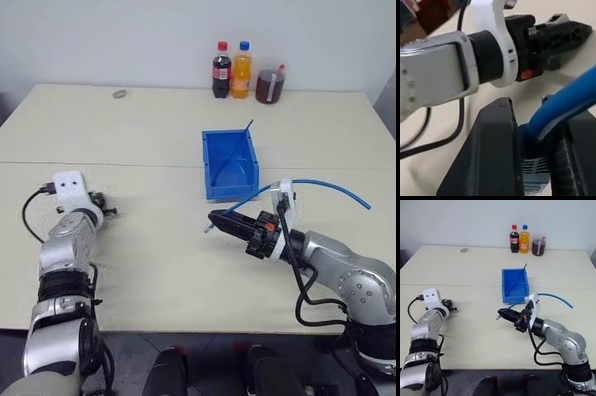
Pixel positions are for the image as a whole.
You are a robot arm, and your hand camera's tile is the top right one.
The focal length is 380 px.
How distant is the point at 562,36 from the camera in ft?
1.219

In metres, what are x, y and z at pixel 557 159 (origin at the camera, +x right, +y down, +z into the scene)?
(0.012, 0.013, 0.079)

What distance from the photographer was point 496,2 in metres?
0.341

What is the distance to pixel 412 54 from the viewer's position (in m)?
0.297

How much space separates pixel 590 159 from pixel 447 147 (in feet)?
1.048

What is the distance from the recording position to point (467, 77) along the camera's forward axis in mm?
330

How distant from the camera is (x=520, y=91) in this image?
38.6 centimetres

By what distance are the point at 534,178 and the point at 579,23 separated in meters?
0.313

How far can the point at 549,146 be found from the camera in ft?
0.272

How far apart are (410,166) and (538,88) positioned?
15.3 cm

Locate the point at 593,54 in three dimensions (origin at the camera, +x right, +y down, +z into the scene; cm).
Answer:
(9.2, -4.2, 36.5)

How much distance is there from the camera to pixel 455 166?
0.237ft

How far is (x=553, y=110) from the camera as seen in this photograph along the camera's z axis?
0.228ft

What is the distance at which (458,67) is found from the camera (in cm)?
32.3

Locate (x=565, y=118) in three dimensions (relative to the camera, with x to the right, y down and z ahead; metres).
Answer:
(0.012, 0.004, 0.070)
